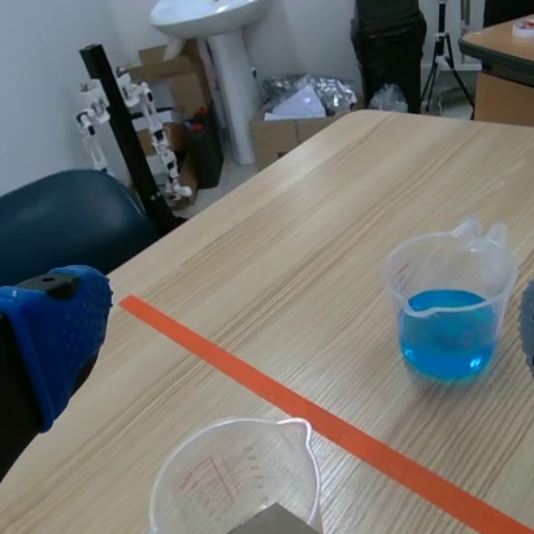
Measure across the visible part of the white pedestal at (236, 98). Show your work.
Physical size ≈ 17.0 cm
Endpoints: (224, 101), (258, 94)
Size in the image = √((258 - 224)² + (101 - 94)²) = 35 px
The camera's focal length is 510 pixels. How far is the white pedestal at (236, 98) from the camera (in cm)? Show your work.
Distance = focal length × physical size / size in the image = 510 × 17.0 / 35 = 247.7 cm
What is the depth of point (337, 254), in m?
0.56
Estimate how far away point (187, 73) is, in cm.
239.5
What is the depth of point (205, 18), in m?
2.04
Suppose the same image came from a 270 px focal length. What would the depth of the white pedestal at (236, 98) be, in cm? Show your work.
Distance = focal length × physical size / size in the image = 270 × 17.0 / 35 = 131.1 cm
